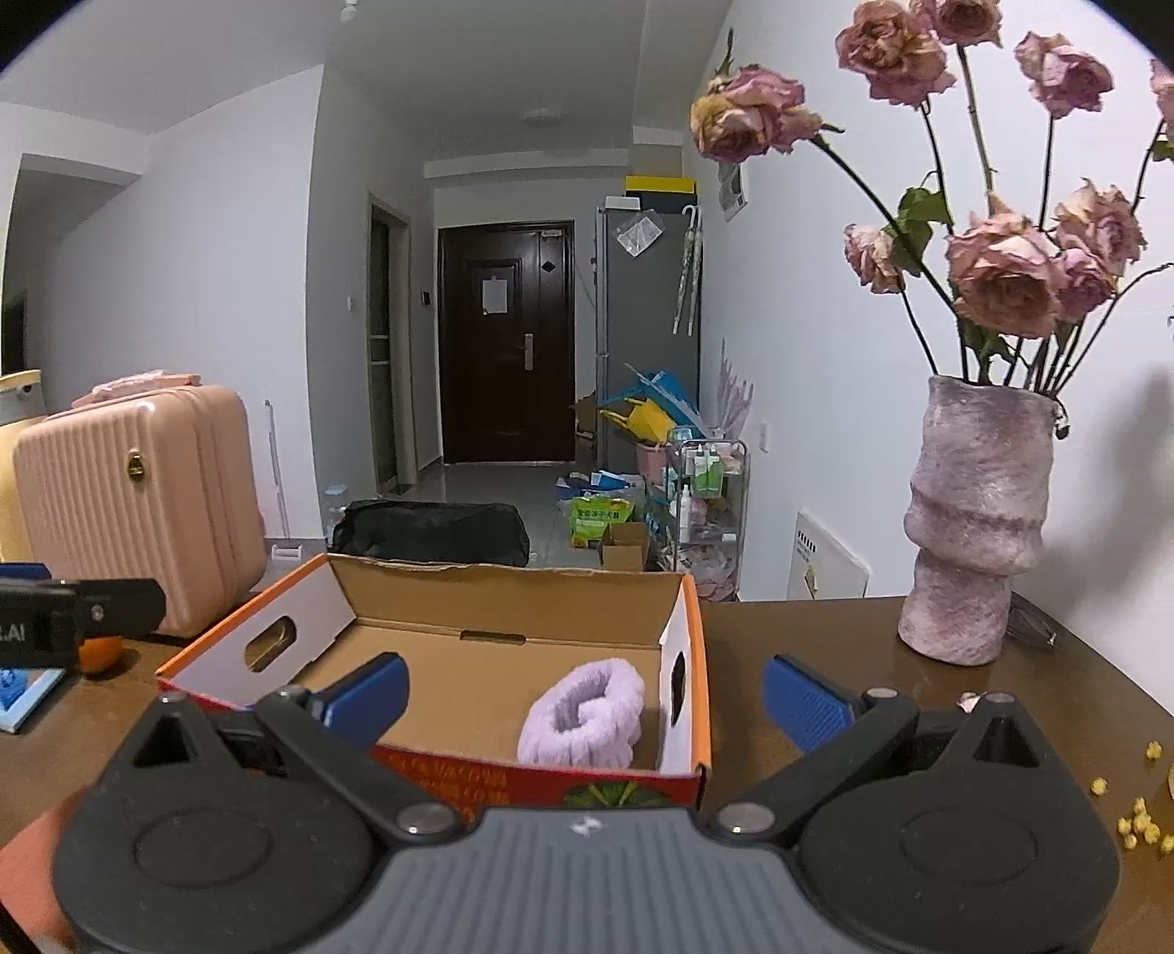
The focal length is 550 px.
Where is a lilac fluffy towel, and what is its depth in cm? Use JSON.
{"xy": [585, 723], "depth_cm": 27.6}
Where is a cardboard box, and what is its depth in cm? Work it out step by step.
Location: (625, 544)
Opposite edges: (600, 545), (649, 547)
Size in pixels = √((649 − 600)² + (547 − 545)²) = 49 px
Real size ≈ 19.4 cm
Depth = focal length × real size ÷ size in pixels = 550 × 19.4 ÷ 49 = 217.8 cm
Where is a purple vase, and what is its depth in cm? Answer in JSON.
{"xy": [976, 514], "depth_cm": 34.8}
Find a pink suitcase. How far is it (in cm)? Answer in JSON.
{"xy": [136, 481], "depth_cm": 35.9}
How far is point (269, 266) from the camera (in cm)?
219.7
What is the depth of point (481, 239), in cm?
420.5
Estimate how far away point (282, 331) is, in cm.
231.6
